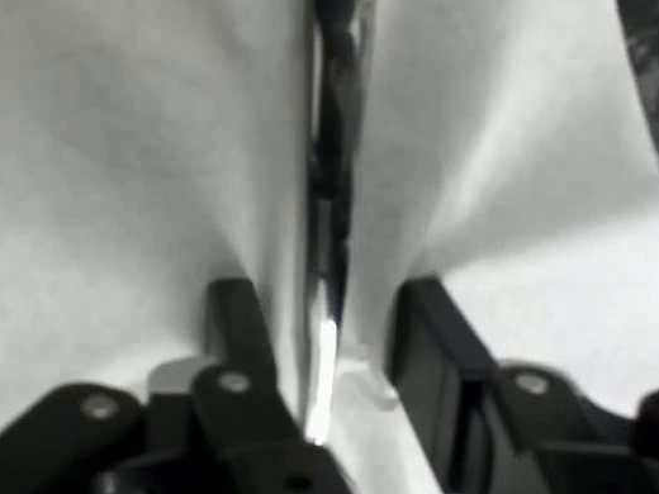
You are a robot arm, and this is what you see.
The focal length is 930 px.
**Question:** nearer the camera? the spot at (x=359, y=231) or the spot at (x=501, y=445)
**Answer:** Closer: the spot at (x=501, y=445)

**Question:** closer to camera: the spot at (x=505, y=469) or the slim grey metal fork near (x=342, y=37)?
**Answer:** The spot at (x=505, y=469) is closer to the camera.

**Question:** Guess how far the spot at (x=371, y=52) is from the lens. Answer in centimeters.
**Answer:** The camera is 15.4 centimeters from the spot at (x=371, y=52).

